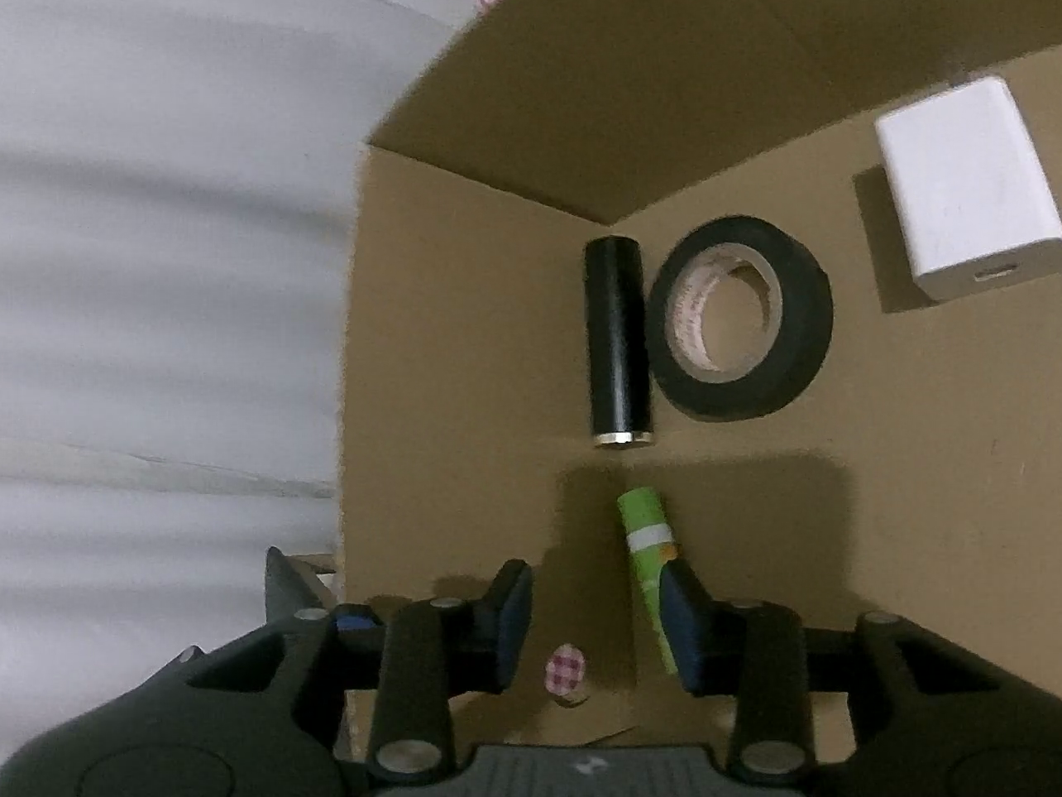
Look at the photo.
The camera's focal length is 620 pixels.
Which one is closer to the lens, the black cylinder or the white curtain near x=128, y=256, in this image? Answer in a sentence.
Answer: The black cylinder is nearer.
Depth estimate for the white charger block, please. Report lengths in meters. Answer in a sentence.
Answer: It's roughly 0.133 m from the lens.
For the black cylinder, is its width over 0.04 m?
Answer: No.
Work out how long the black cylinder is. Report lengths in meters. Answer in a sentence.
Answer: I'd guess 0.083 m.
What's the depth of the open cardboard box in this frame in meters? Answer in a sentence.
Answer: I'd say 0.149 m.
